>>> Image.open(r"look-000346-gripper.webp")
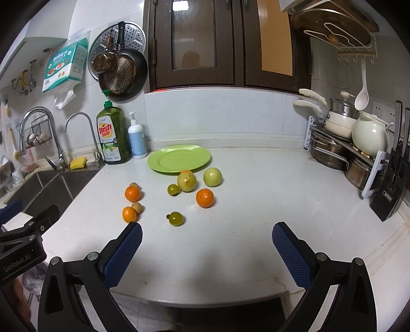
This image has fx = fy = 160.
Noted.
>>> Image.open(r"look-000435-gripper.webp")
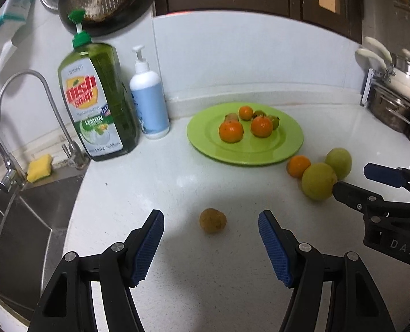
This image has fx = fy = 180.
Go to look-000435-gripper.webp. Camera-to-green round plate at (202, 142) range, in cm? 29.5 cm.
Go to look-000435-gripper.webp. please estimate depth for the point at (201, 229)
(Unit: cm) 19.6 cm.
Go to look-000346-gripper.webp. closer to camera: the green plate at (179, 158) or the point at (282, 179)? The point at (282, 179).
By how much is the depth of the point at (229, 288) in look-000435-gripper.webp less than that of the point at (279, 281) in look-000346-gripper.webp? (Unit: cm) 4.7 cm.
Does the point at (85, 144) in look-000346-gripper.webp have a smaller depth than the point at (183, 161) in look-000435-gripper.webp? No.
